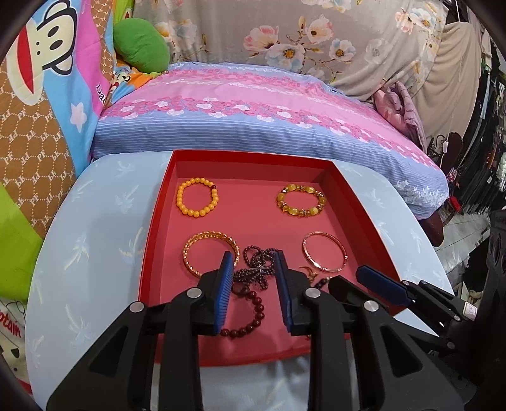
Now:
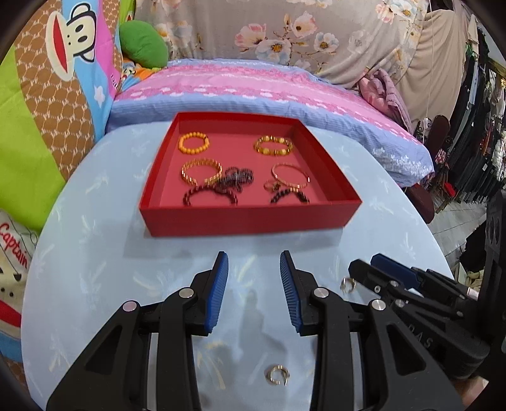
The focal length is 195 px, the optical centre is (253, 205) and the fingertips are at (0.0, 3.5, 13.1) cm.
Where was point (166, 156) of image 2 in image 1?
[162, 221]
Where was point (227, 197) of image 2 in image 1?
[249, 299]
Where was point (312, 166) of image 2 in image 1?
[348, 231]
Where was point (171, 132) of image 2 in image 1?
[168, 179]
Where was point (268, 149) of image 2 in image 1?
[296, 209]
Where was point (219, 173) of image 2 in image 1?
[236, 259]
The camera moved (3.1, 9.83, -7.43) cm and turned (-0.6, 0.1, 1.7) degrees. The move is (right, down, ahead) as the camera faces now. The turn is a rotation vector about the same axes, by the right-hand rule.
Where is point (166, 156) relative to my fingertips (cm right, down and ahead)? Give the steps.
In image 1: (162, 221)
Lens distortion: too large to triangulate
Depth by eye ~ 25.3 cm
Right of the camera ~ -12.4 cm
Down from the camera ~ -7.1 cm
Offset = (right, down, depth) - fingertips = (-12.4, -7.1, 25.3) - (0.0, 3.5, 13.1) = (-12.4, -10.6, 12.2) cm
Between the fingers? no
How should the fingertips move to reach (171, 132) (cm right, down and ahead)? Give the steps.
In image 1: (168, 179)
Lens distortion: too large to triangulate
Depth by eye ~ 27.6 cm
Right of the camera ~ -13.0 cm
Down from the camera ~ -11.7 cm
Offset = (right, down, depth) - fingertips = (-13.0, -11.7, 27.6) - (0.0, 3.5, 13.1) = (-13.0, -15.2, 14.5) cm
Between the fingers? no
